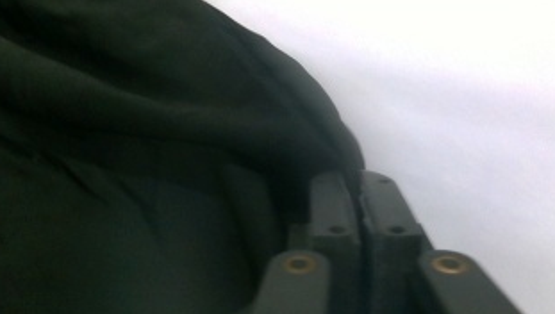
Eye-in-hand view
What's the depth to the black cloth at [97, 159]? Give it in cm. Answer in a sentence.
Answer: From the viewpoint of this photo, the black cloth at [97, 159] is 17.1 cm away.
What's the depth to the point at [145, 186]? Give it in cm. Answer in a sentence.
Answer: From the viewpoint of this photo, the point at [145, 186] is 15.8 cm away.
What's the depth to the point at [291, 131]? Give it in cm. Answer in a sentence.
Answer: From the viewpoint of this photo, the point at [291, 131] is 14.3 cm away.
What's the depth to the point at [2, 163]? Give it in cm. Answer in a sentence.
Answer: From the viewpoint of this photo, the point at [2, 163] is 17.5 cm away.
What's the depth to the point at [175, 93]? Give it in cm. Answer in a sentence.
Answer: From the viewpoint of this photo, the point at [175, 93] is 17.2 cm away.
